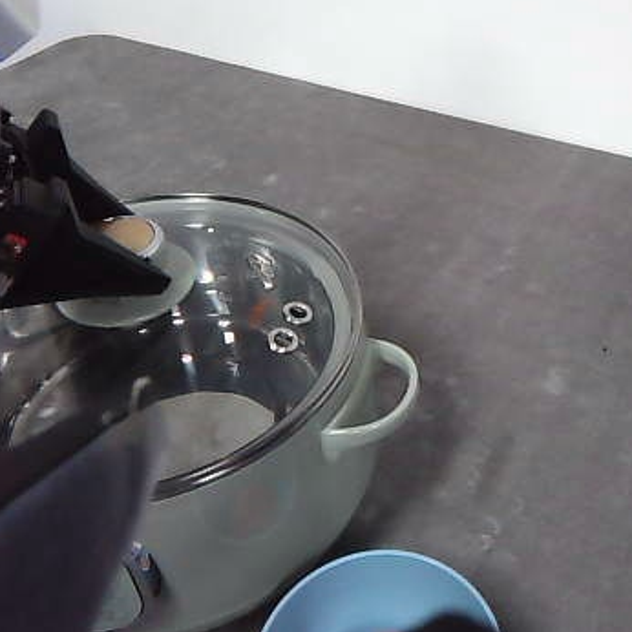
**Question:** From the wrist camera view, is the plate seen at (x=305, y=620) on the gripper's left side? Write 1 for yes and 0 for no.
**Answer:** 1

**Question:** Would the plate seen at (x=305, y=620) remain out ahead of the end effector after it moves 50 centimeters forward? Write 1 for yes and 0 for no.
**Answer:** 0

